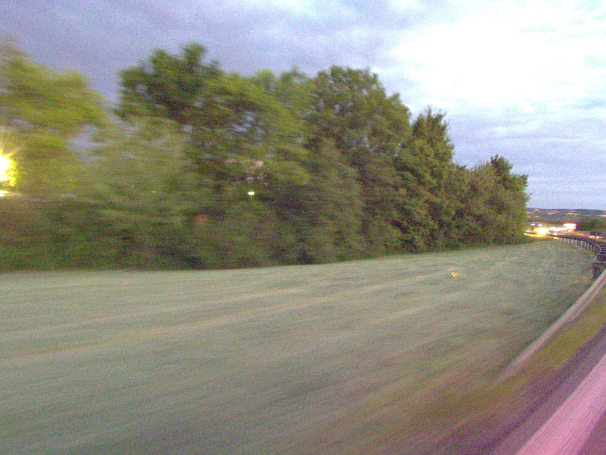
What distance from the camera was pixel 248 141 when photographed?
22153 millimetres

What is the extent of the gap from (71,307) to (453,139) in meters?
36.1

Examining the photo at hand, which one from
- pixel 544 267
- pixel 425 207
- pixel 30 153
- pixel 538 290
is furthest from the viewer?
pixel 425 207

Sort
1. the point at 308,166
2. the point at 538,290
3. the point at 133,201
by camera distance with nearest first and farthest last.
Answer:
1. the point at 538,290
2. the point at 133,201
3. the point at 308,166

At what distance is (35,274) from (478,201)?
98.7 ft

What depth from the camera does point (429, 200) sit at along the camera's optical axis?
3418cm

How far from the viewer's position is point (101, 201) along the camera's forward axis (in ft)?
54.2

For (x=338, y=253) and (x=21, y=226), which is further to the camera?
(x=338, y=253)

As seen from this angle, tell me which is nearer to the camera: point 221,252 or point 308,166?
point 221,252

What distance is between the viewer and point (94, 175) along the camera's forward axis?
18.6 meters

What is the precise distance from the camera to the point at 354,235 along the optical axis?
24.5m

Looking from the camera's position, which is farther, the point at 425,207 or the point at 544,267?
the point at 425,207

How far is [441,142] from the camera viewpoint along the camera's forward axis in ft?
114

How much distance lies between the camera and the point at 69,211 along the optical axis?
17503mm

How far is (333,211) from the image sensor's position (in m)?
21.8

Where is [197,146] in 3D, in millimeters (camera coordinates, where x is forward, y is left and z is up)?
(23620, 5937, 4373)

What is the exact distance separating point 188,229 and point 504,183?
116 ft

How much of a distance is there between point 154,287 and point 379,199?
24.6 meters

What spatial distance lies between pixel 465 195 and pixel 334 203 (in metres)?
21.3

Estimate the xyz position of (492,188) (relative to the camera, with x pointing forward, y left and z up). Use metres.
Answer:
(36.93, -16.54, 3.25)

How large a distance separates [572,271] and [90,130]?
2239cm

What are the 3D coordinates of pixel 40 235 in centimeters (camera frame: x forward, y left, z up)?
(1615, 1017, -30)

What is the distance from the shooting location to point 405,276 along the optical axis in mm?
12670
